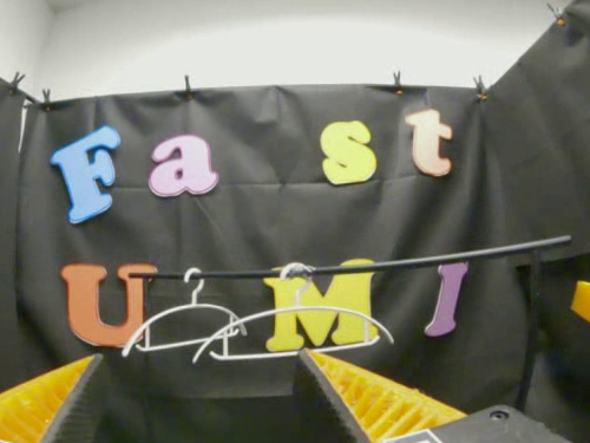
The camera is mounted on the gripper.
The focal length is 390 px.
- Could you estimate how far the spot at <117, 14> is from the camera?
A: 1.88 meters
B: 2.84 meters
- A
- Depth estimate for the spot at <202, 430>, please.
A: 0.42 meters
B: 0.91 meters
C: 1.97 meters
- B
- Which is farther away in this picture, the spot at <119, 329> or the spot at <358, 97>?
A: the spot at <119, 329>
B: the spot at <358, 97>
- B
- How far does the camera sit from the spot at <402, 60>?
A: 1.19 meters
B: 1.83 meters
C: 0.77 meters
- B
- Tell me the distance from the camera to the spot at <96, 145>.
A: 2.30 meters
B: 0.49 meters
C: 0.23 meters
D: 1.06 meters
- D
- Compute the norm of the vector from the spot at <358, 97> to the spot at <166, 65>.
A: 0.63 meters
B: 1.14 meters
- B
